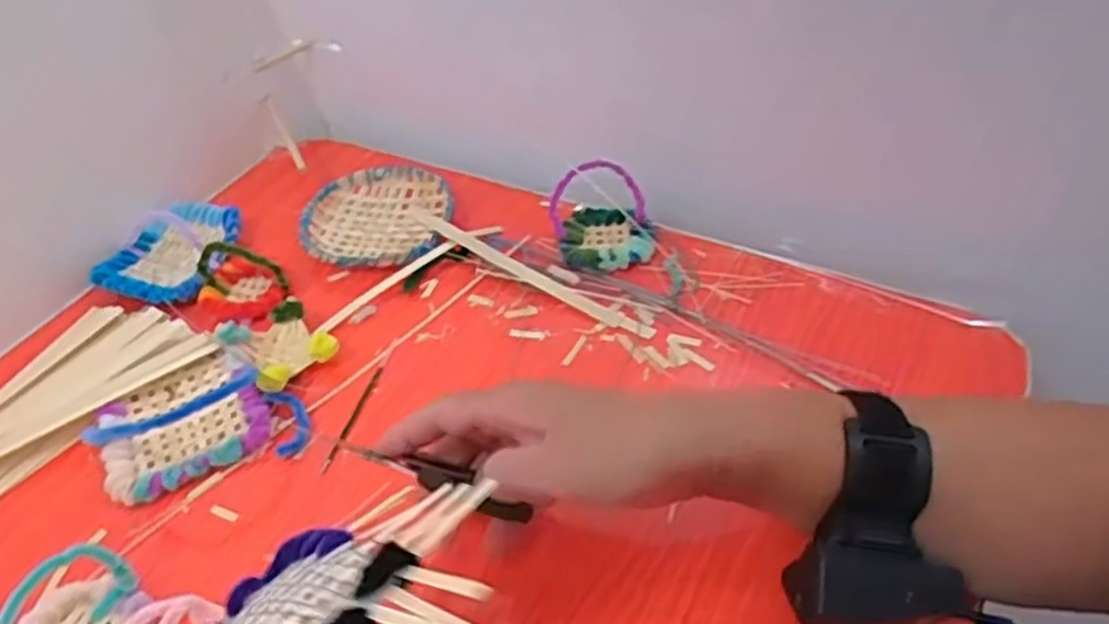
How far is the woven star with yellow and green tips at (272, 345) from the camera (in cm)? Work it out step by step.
Edges: (221, 323), (283, 389)
Physical size ≈ 5.6 cm
Apparent size = √((283 - 221)² + (389 - 323)²) = 91 px
Focal length ≈ 840 px
Depth = focal length × physical size / apparent size = 840 × 5.6 / 91 = 51.7 cm
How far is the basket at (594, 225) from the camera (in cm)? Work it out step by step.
Edges: (602, 158), (602, 273)
Physical size ≈ 7.8 cm
Apparent size = 273 - 158 = 115 px
Depth = focal length × physical size / apparent size = 840 × 7.8 / 115 = 57.0 cm
